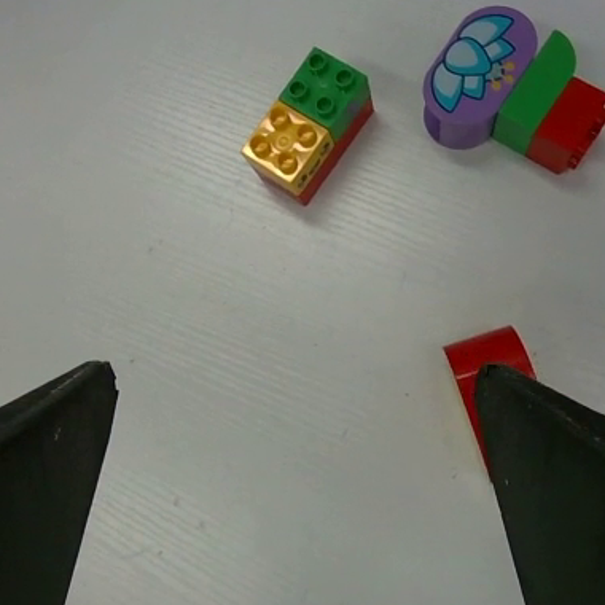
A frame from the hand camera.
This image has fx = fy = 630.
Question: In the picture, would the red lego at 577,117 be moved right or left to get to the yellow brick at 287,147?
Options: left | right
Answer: left

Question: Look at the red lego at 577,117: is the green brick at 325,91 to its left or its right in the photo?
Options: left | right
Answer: left

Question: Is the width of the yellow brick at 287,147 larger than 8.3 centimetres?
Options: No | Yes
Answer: No

